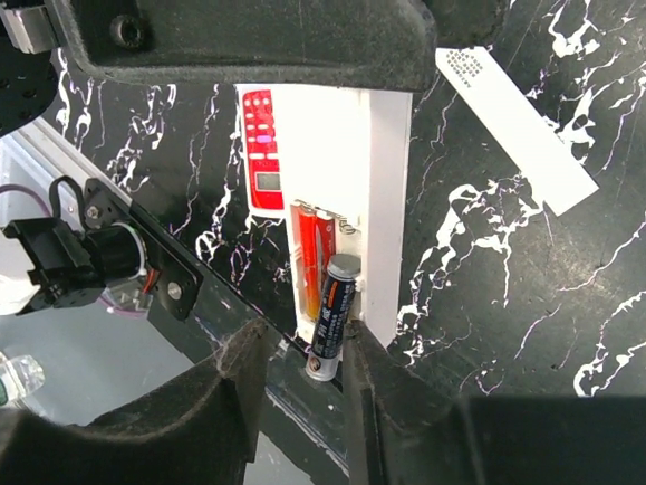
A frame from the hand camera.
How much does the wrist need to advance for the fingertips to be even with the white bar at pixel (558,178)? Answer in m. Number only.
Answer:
0.156
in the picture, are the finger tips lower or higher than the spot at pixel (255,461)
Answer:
higher
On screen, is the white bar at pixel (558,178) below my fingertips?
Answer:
no
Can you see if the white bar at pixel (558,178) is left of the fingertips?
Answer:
no
